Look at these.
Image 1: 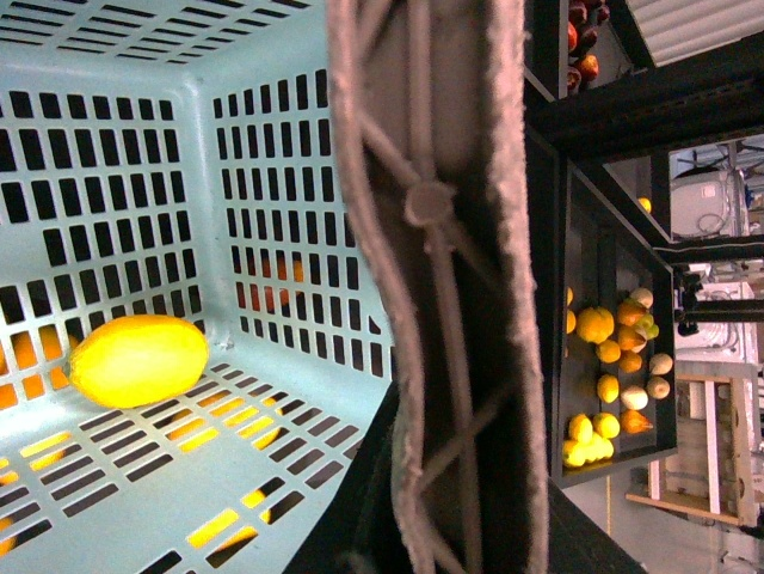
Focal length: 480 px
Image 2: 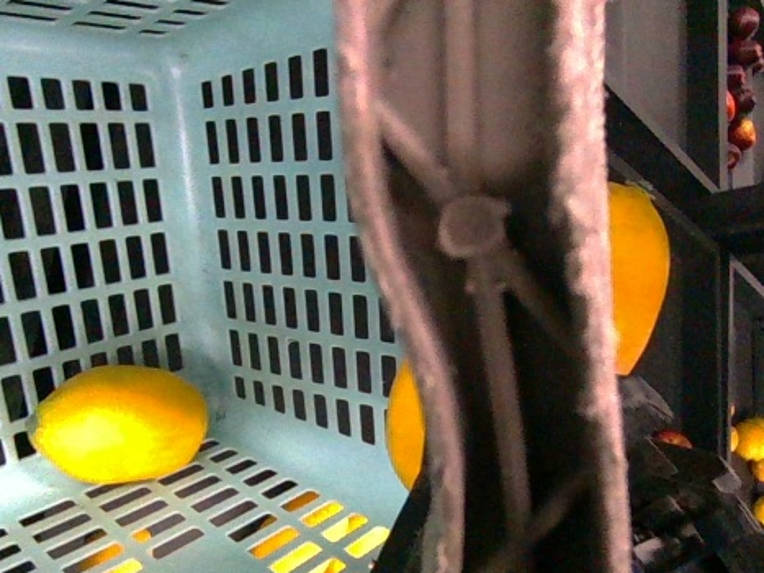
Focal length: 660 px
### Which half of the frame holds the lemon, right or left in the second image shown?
left

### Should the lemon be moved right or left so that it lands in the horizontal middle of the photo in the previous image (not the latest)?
right

